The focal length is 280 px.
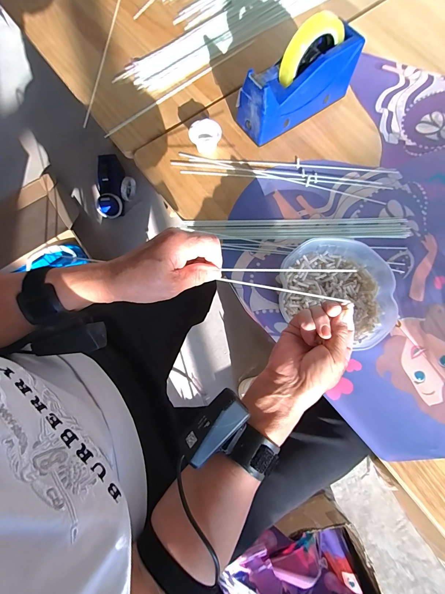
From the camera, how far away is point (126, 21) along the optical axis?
1.990 ft

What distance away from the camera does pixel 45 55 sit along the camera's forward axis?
56.8cm

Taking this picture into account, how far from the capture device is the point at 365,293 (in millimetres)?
402

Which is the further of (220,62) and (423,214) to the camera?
(220,62)

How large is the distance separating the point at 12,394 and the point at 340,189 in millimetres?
510

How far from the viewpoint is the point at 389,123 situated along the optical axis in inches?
20.08

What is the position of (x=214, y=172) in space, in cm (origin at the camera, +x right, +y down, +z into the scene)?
(-1.3, -21.5, 48.4)

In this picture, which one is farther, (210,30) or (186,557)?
(210,30)

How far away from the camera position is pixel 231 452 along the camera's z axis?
264 millimetres

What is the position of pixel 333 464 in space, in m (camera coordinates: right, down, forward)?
(0.147, 0.223, 0.373)

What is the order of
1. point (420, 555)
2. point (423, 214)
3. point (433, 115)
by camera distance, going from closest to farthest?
point (423, 214) → point (433, 115) → point (420, 555)

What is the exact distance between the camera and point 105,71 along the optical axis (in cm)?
55.6

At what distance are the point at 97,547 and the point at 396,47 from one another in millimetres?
864

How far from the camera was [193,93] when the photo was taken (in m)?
0.536

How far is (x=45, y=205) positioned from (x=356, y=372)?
1.168m

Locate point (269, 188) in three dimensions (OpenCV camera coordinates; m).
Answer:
(0.080, -0.184, 0.474)

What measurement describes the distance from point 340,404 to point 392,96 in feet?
1.848

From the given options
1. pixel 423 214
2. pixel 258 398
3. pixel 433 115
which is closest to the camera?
pixel 258 398

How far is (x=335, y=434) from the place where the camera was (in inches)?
15.30

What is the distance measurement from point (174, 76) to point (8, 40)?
129.2cm

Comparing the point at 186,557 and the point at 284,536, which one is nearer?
the point at 186,557

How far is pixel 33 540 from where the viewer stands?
153mm

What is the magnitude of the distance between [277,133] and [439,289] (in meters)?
0.364
